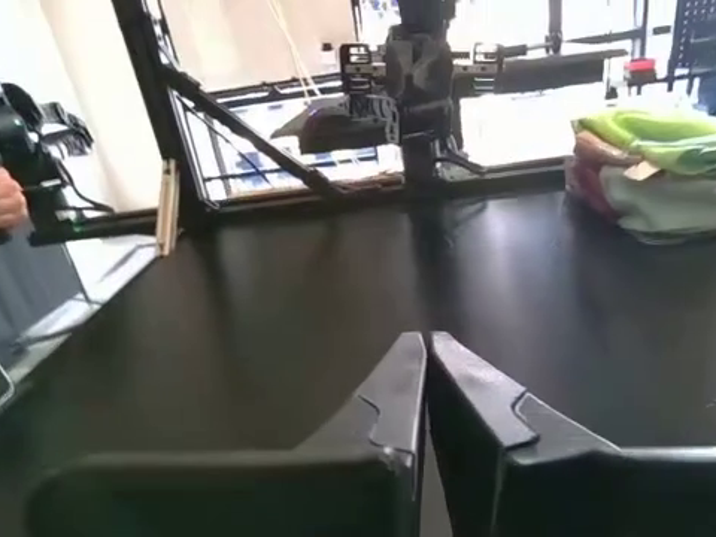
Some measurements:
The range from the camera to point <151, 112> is 69.1 cm.
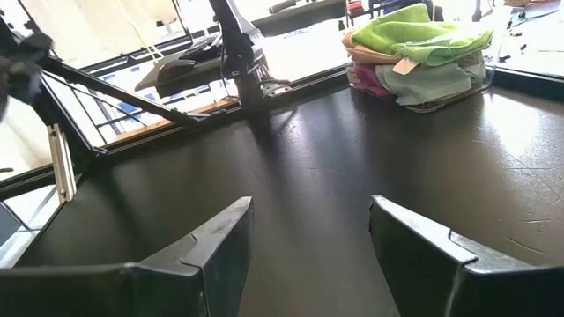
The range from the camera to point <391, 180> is 31.9 cm.
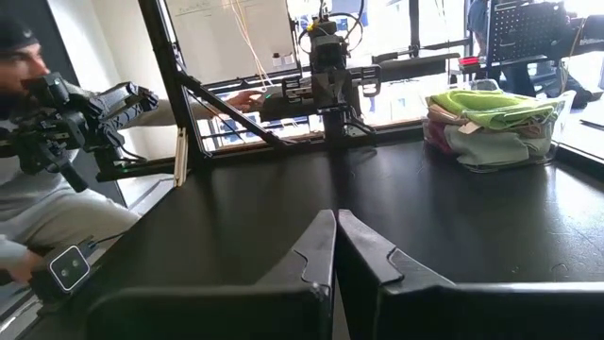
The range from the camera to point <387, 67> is 107.3 cm.
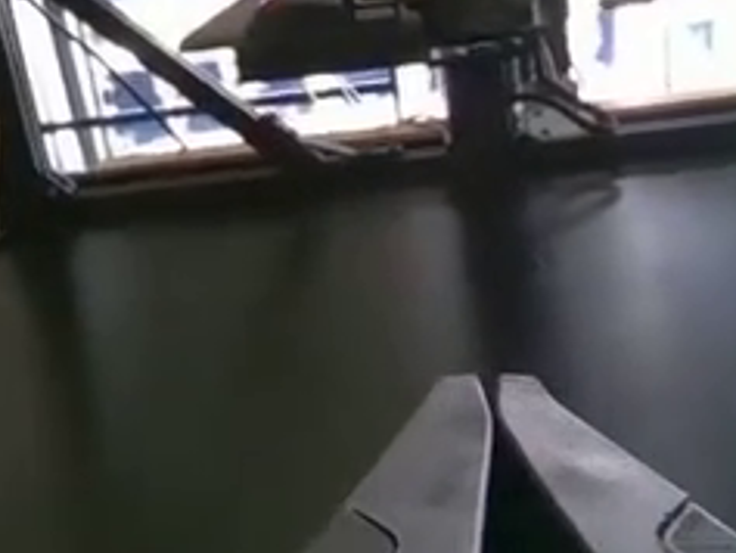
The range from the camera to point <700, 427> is 40.9 cm.
